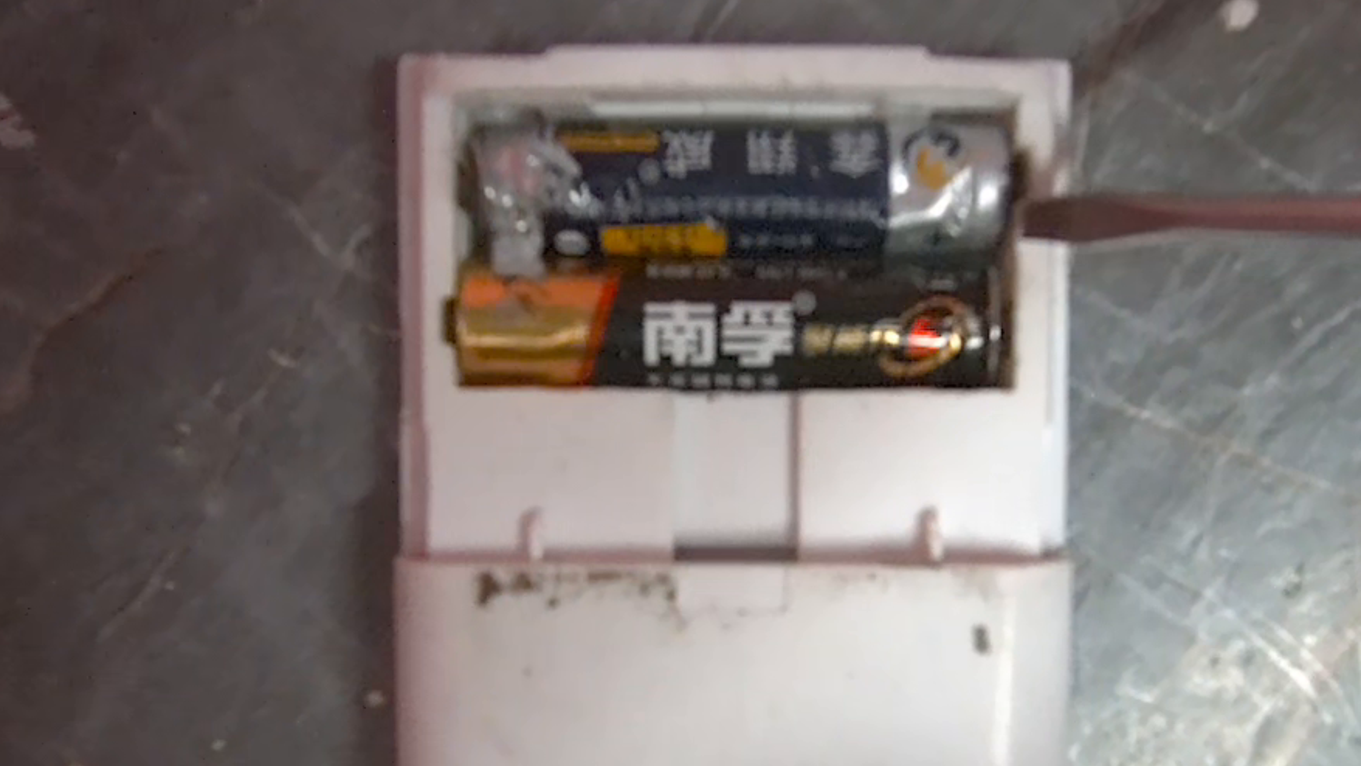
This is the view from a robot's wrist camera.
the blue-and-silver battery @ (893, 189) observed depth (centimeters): 8.5
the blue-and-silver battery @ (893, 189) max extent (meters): 0.044
